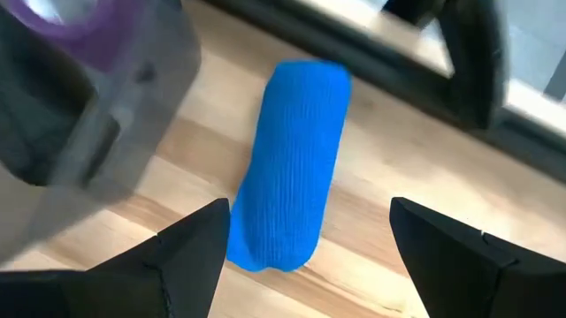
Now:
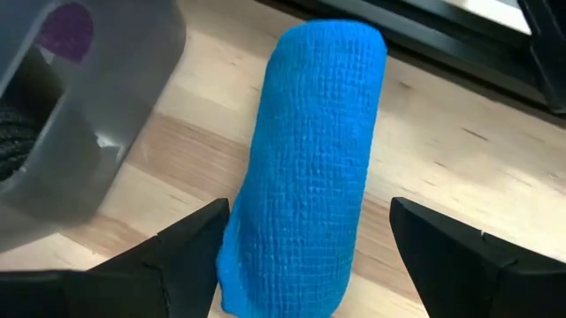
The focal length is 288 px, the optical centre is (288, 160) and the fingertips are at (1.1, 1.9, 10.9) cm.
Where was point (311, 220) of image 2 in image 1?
[293, 202]
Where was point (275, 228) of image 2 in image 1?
[267, 206]
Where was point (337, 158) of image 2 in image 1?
[313, 162]
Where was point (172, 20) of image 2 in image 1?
[190, 45]
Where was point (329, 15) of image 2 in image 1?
[312, 50]
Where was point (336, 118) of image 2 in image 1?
[314, 135]
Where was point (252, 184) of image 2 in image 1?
[252, 176]
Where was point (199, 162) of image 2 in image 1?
[211, 157]
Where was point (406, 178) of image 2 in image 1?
[364, 172]
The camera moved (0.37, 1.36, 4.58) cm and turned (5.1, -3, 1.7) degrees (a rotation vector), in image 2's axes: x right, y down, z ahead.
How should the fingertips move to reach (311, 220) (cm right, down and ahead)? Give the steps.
In image 1: (293, 202)
Lens distortion: small
Without the rotation = (293, 202) rotated by (-5.1, 3, -1.7) degrees = (310, 228)
Shift in y = 228 - 220 = 8 px, too small to triangulate
Estimated depth ≈ 9.0 cm
Right of the camera = (x - centre x) × depth / focal length = (311 - 288) × 9.0 / 288 = 0.7 cm
Down from the camera = (y - centre y) × depth / focal length = (220 - 160) × 9.0 / 288 = 1.9 cm
From the fingertips = (right, down, depth) - fingertips = (0.7, 1.9, 9.0) - (1.1, 1.9, 10.9) = (-0.4, 0.0, -1.9) cm
Is that point where the fingertips would close? yes
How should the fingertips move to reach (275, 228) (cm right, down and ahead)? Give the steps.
In image 1: (267, 206)
Lens distortion: small
Without the rotation = (267, 206) rotated by (-5.1, 3, -1.7) degrees = (284, 233)
Shift in x = 284 - 275 = 9 px, too small to triangulate
Estimated depth ≈ 9.1 cm
Right of the camera = (x - centre x) × depth / focal length = (275 - 288) × 9.1 / 288 = -0.4 cm
Down from the camera = (y - centre y) × depth / focal length = (228 - 160) × 9.1 / 288 = 2.1 cm
From the fingertips = (right, down, depth) - fingertips = (-0.4, 2.1, 9.1) - (1.1, 1.9, 10.9) = (-1.5, 0.2, -1.8) cm
Is that point where the fingertips would close? yes
